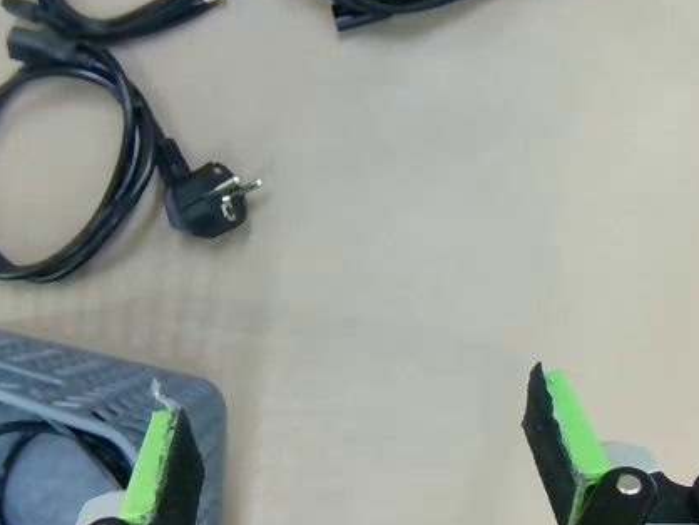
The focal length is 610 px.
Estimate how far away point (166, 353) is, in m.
0.336
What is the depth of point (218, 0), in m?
0.328
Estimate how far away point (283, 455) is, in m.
0.331
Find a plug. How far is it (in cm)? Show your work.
Location: (204, 196)
Edges: (182, 230), (212, 162)
Size in pixels = √((212 − 182)² + (230 − 162)²) = 74 px
Actual size ≈ 3.8 cm
Depth = focal length × actual size / size in pixels = 610 × 3.8 / 74 = 31.3 cm
